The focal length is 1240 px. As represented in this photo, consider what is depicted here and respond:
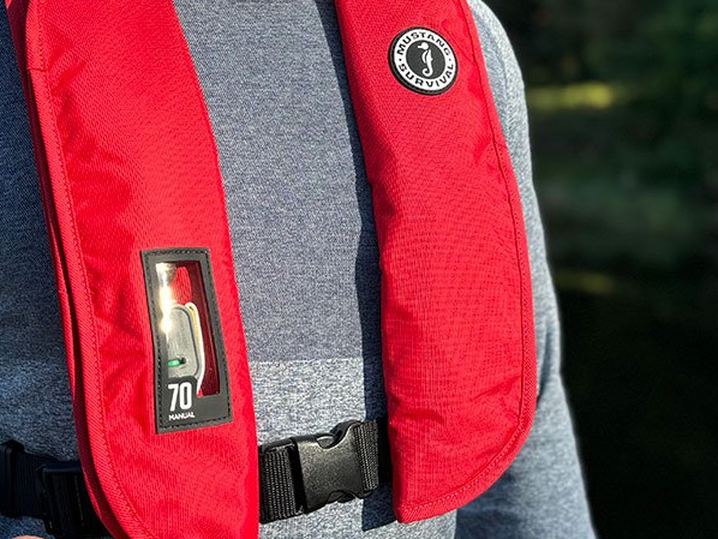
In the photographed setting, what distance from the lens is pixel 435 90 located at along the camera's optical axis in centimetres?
130

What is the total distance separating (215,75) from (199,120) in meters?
0.08

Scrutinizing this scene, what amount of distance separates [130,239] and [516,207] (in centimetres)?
45

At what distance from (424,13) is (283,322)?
1.29ft

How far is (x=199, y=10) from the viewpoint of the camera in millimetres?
1219

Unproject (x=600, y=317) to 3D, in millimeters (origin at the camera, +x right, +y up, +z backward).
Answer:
(2068, -411, -10936)

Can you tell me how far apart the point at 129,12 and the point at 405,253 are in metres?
0.35

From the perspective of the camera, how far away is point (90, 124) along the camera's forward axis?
3.55ft

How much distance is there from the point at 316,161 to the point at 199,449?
0.31 metres

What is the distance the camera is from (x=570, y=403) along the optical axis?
9091 mm

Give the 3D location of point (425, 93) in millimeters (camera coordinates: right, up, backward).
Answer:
(68, 181, -1280)

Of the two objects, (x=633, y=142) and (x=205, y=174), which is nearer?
(x=205, y=174)

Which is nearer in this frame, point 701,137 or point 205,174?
point 205,174

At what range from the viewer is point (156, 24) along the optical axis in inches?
45.6

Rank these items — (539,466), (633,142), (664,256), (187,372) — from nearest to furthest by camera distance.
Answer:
(187,372), (539,466), (664,256), (633,142)

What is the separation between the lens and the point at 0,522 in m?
1.19

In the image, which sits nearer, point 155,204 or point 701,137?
point 155,204

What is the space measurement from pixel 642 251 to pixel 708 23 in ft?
9.20

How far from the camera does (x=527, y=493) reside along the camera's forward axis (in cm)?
148

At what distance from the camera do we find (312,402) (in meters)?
1.18

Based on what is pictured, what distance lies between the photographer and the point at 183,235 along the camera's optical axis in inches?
42.8

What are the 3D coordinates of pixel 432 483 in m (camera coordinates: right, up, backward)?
(0.07, -0.21, -1.22)

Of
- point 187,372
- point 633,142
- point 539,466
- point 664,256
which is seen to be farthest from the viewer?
point 633,142
